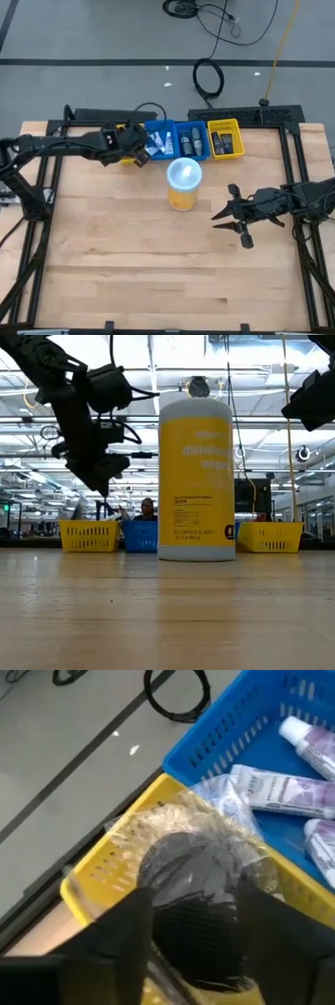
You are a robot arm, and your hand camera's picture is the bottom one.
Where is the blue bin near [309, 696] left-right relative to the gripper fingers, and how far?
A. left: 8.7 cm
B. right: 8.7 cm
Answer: B. right: 8.7 cm
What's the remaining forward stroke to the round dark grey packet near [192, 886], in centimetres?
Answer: 1.5 cm
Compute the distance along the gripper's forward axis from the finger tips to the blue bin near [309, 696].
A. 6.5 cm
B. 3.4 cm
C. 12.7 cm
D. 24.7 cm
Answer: C. 12.7 cm
